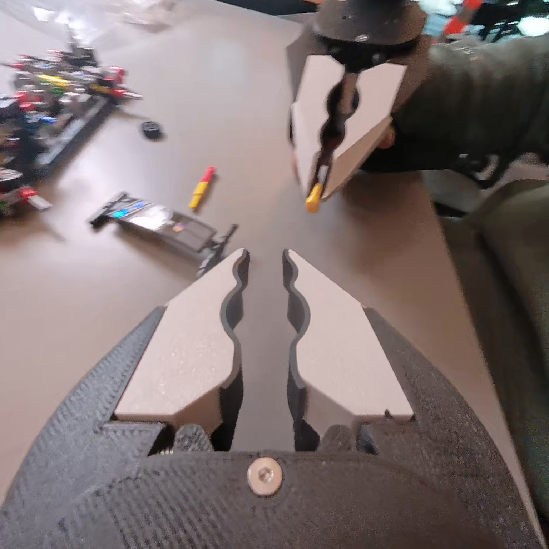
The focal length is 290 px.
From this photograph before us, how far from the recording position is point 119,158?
26.1 cm

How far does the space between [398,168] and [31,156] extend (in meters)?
0.351

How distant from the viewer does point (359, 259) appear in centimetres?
25.1

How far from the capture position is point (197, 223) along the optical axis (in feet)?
0.683

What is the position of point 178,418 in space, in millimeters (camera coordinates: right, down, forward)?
(-21, 32, 62)

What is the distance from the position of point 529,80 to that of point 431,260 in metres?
0.210

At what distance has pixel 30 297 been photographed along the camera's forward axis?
0.177m

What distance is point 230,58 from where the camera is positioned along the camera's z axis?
1.369 feet

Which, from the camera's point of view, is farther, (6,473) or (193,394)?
(6,473)

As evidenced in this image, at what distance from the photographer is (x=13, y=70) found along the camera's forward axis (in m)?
0.301

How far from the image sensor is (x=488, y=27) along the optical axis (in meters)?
2.631

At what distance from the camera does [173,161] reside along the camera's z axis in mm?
274

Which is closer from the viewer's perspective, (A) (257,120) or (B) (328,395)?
(B) (328,395)

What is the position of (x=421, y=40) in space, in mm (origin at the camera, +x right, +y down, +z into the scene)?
(97, -154, 195)

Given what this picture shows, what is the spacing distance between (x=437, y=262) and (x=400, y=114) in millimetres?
159

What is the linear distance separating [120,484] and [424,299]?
9.61 inches

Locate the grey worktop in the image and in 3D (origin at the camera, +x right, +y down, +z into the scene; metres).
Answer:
(35, 307), at (-0.148, 0.021, 0.174)

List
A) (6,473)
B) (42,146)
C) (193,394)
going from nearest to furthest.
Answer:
(193,394) < (6,473) < (42,146)
